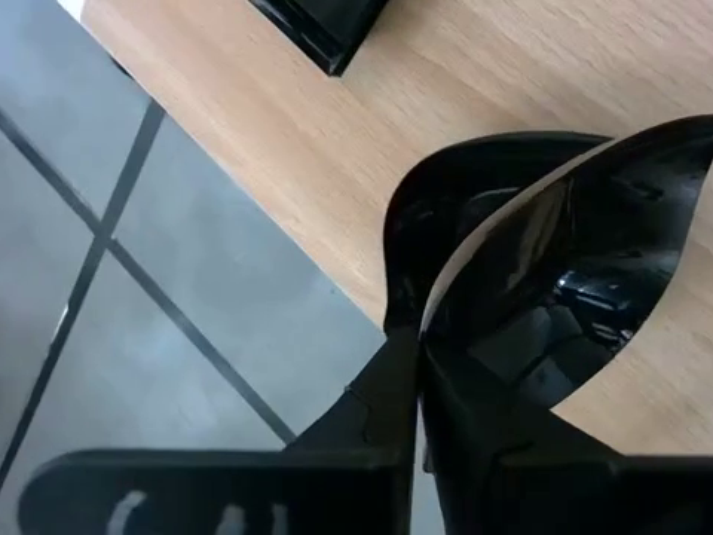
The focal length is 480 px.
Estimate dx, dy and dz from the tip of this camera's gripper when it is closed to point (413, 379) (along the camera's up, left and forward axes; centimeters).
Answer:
(0.2, 0.6, -3.0)

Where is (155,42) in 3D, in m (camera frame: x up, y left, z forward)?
(0.106, 0.095, 0.231)

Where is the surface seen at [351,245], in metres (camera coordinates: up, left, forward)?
(0.009, 0.002, 0.209)

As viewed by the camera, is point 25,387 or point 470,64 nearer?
point 470,64

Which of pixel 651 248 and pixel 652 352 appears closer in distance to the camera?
pixel 651 248

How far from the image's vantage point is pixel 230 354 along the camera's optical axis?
1.666m

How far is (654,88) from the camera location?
0.467 feet

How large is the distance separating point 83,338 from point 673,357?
2257 mm

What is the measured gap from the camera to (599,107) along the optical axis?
0.151 m

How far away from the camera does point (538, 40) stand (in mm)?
154

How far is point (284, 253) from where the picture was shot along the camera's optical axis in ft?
4.716

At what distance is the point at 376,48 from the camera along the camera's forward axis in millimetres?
180

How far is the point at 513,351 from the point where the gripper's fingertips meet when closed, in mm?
31

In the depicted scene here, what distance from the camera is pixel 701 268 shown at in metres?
0.149

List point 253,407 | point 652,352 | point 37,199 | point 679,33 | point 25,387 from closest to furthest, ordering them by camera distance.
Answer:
1. point 679,33
2. point 652,352
3. point 253,407
4. point 37,199
5. point 25,387

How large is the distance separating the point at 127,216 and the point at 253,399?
2.541 feet

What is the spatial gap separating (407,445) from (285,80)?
17.7cm

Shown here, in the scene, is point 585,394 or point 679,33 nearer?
point 679,33

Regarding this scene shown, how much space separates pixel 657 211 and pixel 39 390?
108.67 inches

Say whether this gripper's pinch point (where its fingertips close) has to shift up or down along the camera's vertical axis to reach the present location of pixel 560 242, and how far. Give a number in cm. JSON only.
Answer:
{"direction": "up", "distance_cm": 2.7}

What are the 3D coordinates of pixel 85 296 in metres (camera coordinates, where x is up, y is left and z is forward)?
(-0.115, 1.071, 1.947)

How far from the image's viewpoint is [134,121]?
1530mm

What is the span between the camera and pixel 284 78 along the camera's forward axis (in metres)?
0.202

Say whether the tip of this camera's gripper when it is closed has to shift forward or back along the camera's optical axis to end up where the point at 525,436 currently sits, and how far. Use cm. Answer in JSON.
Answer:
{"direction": "back", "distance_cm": 4.8}

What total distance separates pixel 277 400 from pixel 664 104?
5.269 feet

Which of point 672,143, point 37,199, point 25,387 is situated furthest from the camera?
point 25,387

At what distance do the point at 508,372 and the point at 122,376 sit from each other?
214.2 cm
